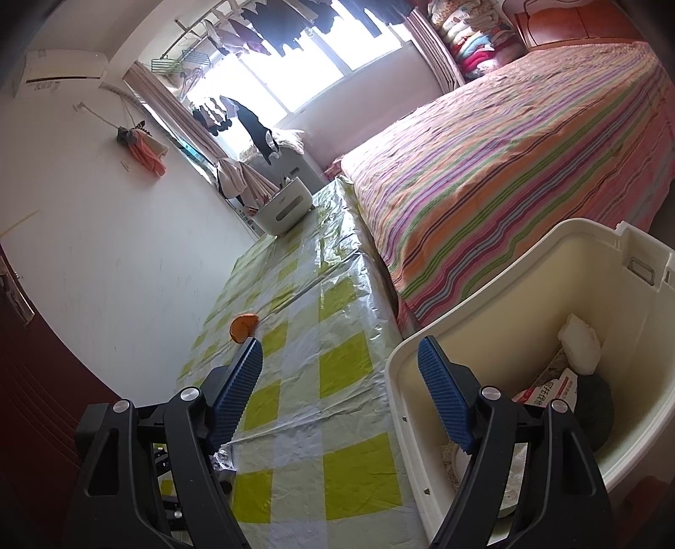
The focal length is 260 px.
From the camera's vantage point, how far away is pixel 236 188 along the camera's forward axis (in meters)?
1.670

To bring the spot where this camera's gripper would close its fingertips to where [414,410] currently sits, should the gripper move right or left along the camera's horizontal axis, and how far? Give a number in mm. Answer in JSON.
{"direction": "right", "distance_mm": 51}

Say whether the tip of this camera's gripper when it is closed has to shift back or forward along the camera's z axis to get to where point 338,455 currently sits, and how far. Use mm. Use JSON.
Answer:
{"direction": "forward", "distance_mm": 25}

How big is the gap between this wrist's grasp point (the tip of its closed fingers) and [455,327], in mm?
99

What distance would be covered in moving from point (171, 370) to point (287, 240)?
23.33 inches

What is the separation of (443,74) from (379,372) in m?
2.948

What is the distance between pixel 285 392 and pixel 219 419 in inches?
7.69

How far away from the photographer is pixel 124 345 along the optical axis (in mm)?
589

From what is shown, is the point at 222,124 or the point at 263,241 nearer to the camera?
the point at 263,241

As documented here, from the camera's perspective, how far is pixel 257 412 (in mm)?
249

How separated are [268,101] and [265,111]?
109mm

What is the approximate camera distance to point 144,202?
95.2 cm

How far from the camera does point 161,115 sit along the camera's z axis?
130.0 centimetres

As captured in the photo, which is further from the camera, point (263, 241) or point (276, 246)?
point (263, 241)

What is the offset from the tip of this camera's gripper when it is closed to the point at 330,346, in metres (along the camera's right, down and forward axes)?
(-0.010, 0.034, 0.131)

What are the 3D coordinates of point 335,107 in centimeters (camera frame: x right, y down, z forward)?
(-3.6, -174.4, 226.3)

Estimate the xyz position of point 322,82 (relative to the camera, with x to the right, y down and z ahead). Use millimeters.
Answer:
(-168, -2010, 2138)

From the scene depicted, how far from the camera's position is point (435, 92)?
2.138 m

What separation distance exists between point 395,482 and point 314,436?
8.7 centimetres

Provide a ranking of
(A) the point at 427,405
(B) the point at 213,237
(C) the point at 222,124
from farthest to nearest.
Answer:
(C) the point at 222,124 → (B) the point at 213,237 → (A) the point at 427,405

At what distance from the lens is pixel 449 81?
191.8cm

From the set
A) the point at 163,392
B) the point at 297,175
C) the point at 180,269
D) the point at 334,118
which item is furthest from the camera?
the point at 334,118

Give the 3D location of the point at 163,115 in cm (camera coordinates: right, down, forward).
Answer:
(-130.0, -119.2, 130.6)

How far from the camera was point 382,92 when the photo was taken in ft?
7.166

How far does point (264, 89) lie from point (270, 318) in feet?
8.932

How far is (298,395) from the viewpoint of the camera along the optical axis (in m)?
0.234

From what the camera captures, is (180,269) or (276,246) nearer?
(276,246)
